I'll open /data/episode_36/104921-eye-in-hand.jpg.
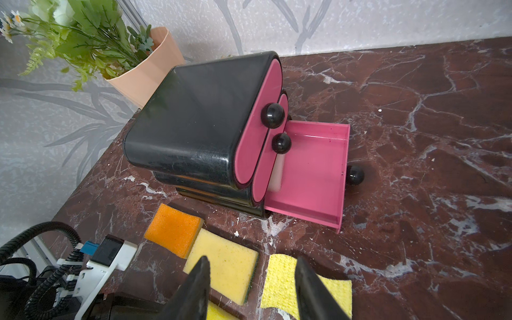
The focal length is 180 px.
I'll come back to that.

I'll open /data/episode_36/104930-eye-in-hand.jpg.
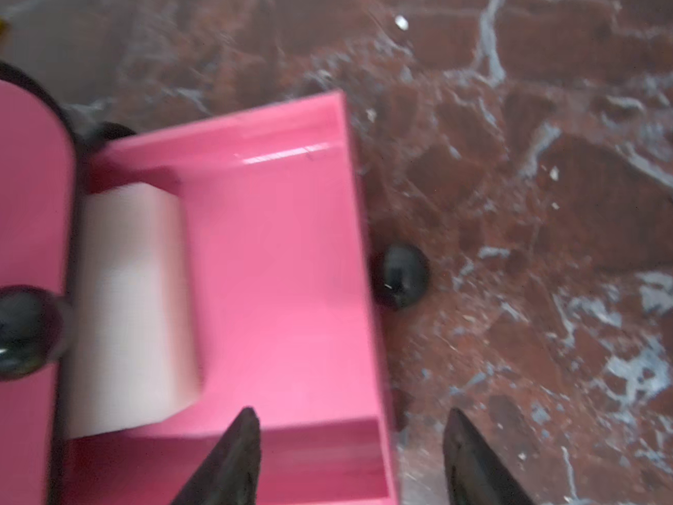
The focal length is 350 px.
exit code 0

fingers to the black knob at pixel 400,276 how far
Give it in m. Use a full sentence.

The distance from the fingertips to the black knob at pixel 400,276 is 0.078 metres.

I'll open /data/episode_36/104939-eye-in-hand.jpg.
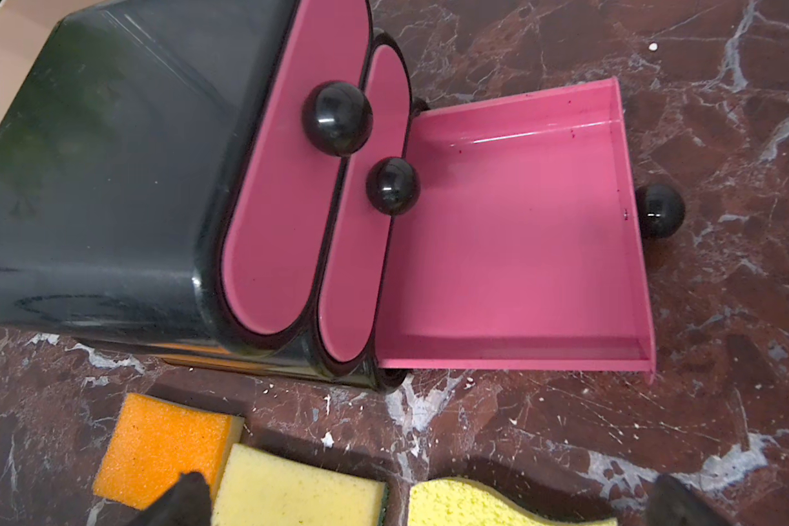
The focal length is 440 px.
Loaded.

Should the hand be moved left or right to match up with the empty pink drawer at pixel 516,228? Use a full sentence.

From the hand's current position, the empty pink drawer at pixel 516,228 is to the right.

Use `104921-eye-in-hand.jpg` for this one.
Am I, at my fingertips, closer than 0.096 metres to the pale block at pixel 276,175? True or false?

false

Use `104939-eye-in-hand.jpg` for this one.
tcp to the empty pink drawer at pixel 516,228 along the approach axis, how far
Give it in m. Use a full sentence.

Moving straight along its axis, the tool tip reaches the level of the empty pink drawer at pixel 516,228 after 0.210 metres.

